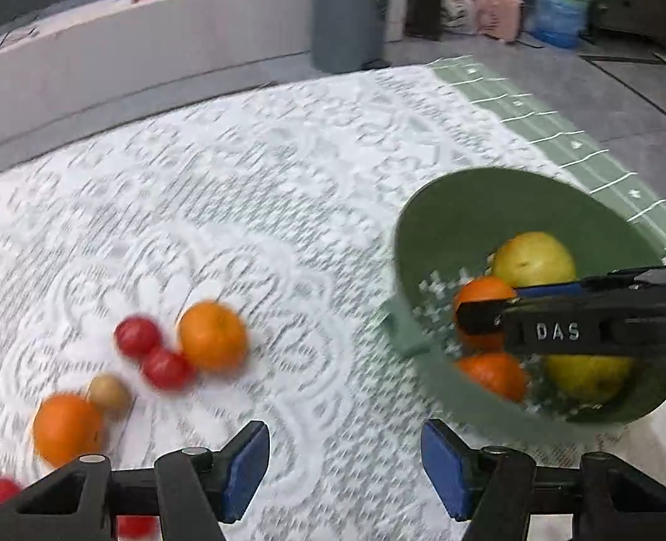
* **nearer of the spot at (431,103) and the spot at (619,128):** the spot at (431,103)
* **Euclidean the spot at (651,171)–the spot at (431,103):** 1.21 m
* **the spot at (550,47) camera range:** 1.94 m
